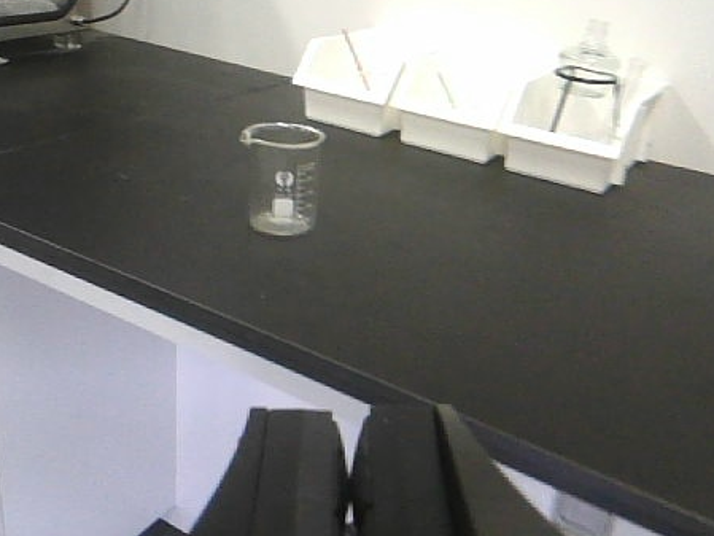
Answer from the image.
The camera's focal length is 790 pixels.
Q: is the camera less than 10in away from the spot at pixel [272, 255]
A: No
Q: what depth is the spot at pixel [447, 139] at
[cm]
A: Roughly 107.1cm
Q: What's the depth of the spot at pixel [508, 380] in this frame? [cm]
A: Roughly 58.8cm
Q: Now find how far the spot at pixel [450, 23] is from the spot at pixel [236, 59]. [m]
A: Roughly 0.441m
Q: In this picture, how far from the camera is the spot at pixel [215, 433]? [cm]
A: Roughly 127.8cm
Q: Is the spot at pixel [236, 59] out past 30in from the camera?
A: Yes
